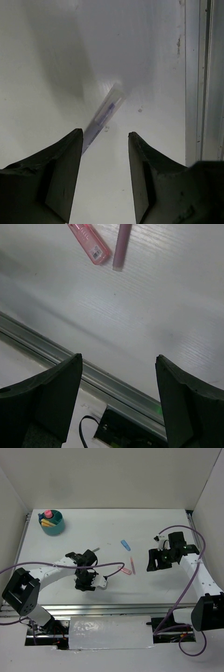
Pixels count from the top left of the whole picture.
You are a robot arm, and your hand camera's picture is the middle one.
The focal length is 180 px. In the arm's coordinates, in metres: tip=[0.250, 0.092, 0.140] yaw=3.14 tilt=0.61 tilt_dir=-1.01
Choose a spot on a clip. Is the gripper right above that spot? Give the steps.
Clip: pixel (88, 243)
Spot straight below the gripper: (153, 318)
Error right in the image ~ -0.088 m
Error up in the image ~ 0.099 m
Image right, in the arm's axes = (cos(yaw), sin(yaw)) = (cos(3.14), sin(3.14)) = (-1.000, 0.002)
Image up, in the arm's axes = (-sin(yaw), cos(yaw)) = (-0.002, -1.000)
Move = error right * image right + error up * image up = -0.088 * (-1.000, 0.002) + 0.099 * (-0.002, -1.000) = (0.088, -0.099) m
Goal = tip + move = (0.250, 0.092) + (0.088, -0.099) = (0.338, -0.007) m
Distance to move = sqrt(0.088**2 + (-0.099)**2) = 0.132 m
Lined up (within 0.02 m)? 0.132 >= 0.02, so no
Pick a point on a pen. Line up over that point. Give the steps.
Pen: pixel (122, 245)
Spot straight below the gripper: (153, 318)
Error right in the image ~ -0.042 m
Error up in the image ~ 0.095 m
Image right, in the arm's axes = (cos(yaw), sin(yaw)) = (cos(3.14), sin(3.14)) = (-1.000, 0.002)
Image up, in the arm's axes = (-sin(yaw), cos(yaw)) = (-0.002, -1.000)
Move = error right * image right + error up * image up = -0.042 * (-1.000, 0.002) + 0.095 * (-0.002, -1.000) = (0.042, -0.095) m
Goal = tip + move = (0.250, 0.092) + (0.042, -0.095) = (0.292, -0.003) m
Distance to move = sqrt(0.042**2 + (-0.095)**2) = 0.104 m
Lined up already (within 0.02 m)? 0.104 >= 0.02, so no
